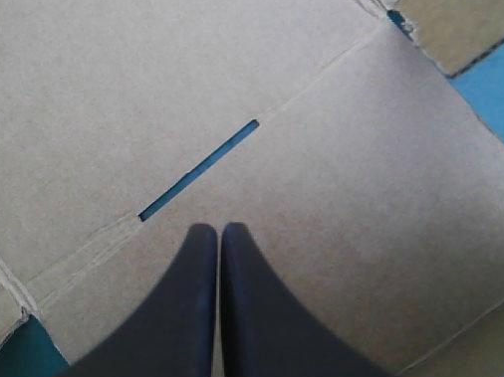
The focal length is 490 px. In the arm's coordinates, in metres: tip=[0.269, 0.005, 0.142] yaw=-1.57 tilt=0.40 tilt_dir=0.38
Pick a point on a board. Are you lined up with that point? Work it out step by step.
Board: at (92, 45)
Spot straight below the gripper: (239, 215)
Error right in the image ≈ -0.061 m
Error up in the image ≈ 0.066 m
Image right, in the arm's axes = (cos(yaw), sin(yaw)) = (cos(-1.57), sin(-1.57)) = (0.001, -1.000)
Image up, in the arm's axes = (-sin(yaw), cos(yaw)) = (1.000, 0.001)
Move = error right × image right + error up × image up = -0.061 × (0.001, -1.000) + 0.066 × (1.000, 0.001) = (0.066, 0.061) m
Goal = tip + move = (0.269, 0.005) + (0.066, 0.061) = (0.335, 0.066) m
Distance to move = √(0.066² + 0.061²) = 0.090 m
Lined up (within 0.02 m)? 0.090 ≥ 0.02, so no
